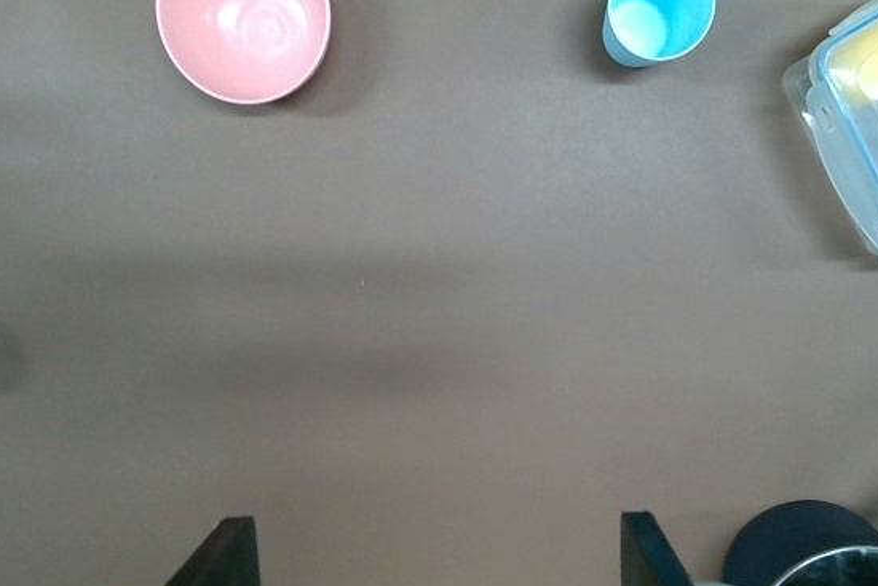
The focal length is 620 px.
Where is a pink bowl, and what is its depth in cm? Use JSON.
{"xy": [243, 2], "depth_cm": 49.8}
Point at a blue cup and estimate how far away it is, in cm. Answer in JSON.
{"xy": [661, 2], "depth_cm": 49.6}
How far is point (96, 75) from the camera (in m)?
0.526
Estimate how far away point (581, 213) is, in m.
0.541
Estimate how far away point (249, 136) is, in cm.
53.3
